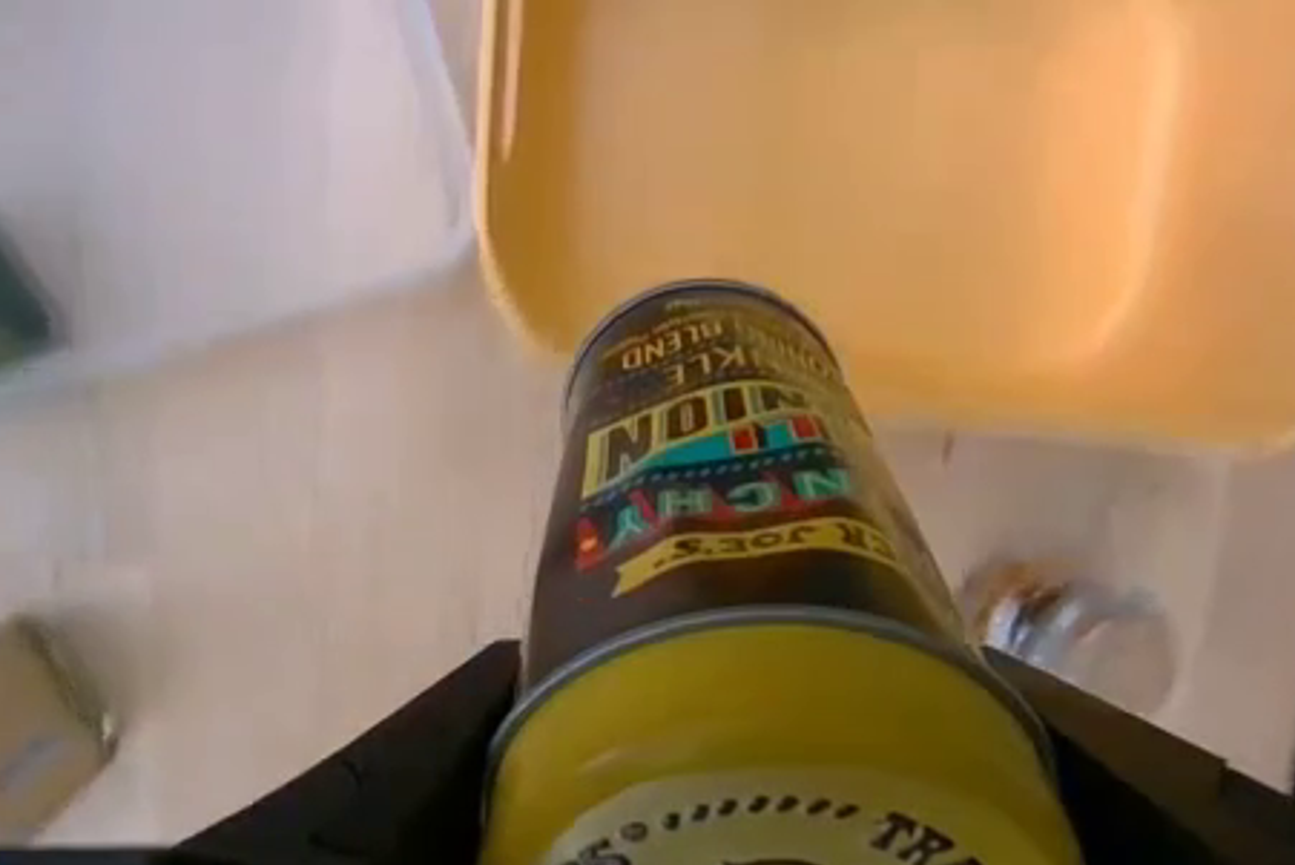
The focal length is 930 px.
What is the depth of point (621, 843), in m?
0.068
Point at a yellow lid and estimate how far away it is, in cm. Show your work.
Pixel: (782, 857)
Edge pixels: (489, 829), (1069, 829)
Size in pixels = 1069 - 489 = 580 px
Actual size: about 4.3 cm
Depth = focal length * actual size / size in pixels = 930 * 4.3 / 580 = 6.9 cm
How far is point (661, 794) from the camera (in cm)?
6.5
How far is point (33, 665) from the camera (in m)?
0.257
